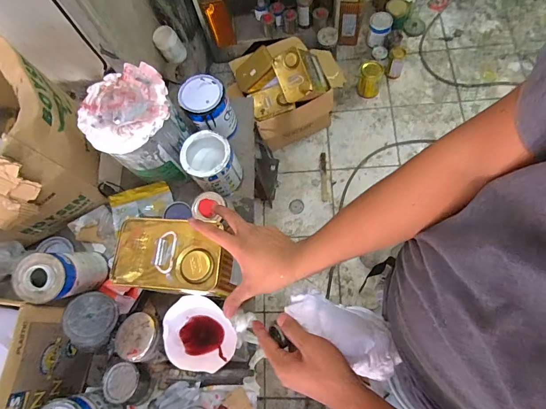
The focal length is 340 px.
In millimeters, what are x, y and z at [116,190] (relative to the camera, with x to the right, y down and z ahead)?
(-367, -34, 811)

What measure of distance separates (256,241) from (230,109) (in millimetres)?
422

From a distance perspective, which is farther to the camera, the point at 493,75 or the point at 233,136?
the point at 493,75

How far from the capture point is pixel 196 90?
0.750 m

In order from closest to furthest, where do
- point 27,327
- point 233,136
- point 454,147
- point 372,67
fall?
point 454,147
point 27,327
point 233,136
point 372,67

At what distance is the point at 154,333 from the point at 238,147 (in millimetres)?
451

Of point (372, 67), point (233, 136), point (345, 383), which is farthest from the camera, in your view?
point (372, 67)

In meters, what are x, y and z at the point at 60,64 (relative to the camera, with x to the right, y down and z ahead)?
(-0.995, -0.653, 1.612)

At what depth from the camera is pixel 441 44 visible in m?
1.774

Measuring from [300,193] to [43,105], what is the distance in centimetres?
107.9

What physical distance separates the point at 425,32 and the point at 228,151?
1.638 meters

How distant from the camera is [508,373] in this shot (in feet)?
0.828

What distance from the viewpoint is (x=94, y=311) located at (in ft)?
1.993

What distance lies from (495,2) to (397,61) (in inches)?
28.64

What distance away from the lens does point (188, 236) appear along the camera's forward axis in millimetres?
525

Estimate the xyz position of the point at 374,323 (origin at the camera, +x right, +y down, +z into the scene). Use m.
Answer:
(0.147, 0.172, 0.499)

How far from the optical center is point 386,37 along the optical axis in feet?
5.627

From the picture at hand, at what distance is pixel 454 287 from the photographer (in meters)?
0.311

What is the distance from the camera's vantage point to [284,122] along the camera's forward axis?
4.745 ft

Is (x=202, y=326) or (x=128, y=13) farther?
(x=128, y=13)

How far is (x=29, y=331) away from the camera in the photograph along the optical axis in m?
0.567

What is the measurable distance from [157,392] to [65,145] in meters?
0.520

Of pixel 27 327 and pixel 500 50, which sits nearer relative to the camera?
pixel 27 327
